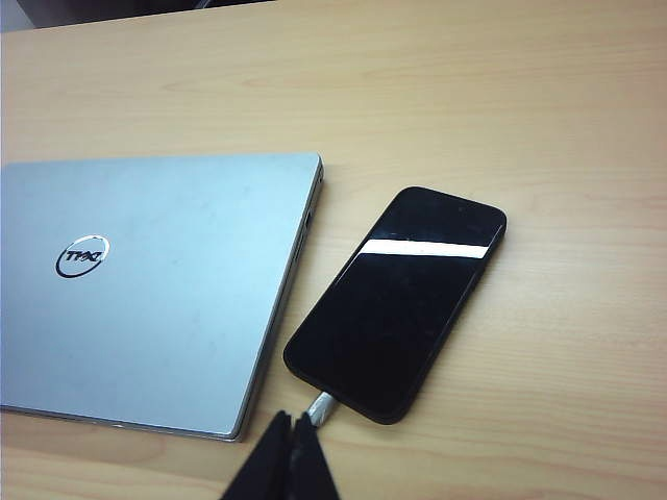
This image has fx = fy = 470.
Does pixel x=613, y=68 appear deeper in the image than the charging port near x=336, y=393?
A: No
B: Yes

B

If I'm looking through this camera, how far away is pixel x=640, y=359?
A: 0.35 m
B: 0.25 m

B

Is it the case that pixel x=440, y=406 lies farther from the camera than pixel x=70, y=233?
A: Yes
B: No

B

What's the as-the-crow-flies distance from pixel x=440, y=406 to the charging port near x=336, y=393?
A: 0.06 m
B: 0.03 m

A

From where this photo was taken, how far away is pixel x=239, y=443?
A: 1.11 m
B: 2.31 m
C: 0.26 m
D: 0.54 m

C

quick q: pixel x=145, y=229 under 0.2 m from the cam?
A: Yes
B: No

B

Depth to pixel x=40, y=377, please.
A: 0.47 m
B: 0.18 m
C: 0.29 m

C

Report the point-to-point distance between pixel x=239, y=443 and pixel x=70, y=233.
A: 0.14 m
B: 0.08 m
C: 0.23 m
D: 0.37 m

C

